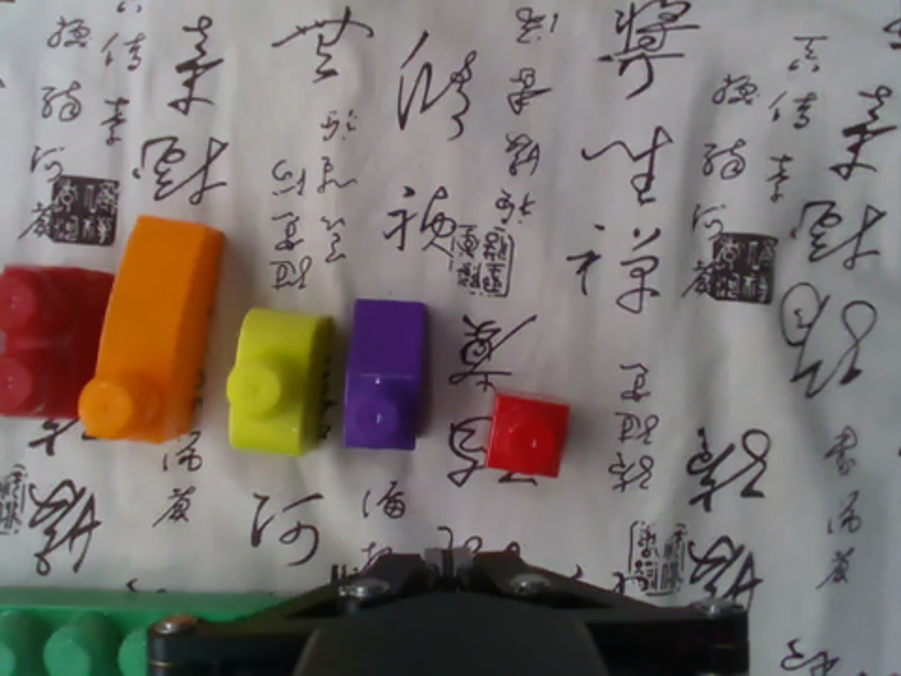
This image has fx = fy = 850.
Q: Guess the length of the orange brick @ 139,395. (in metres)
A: around 0.095 meters
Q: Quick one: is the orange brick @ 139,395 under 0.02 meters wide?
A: no
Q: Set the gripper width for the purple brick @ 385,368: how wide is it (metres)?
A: around 0.031 meters
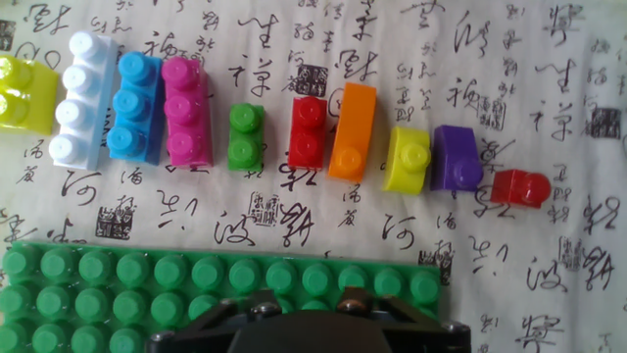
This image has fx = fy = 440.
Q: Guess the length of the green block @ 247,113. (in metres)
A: around 0.060 meters
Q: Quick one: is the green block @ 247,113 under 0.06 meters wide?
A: yes
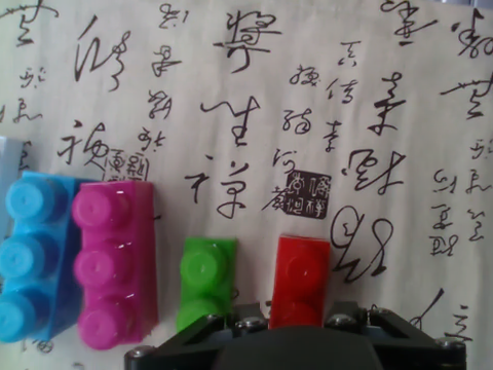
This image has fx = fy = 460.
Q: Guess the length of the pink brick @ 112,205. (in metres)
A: around 0.088 meters
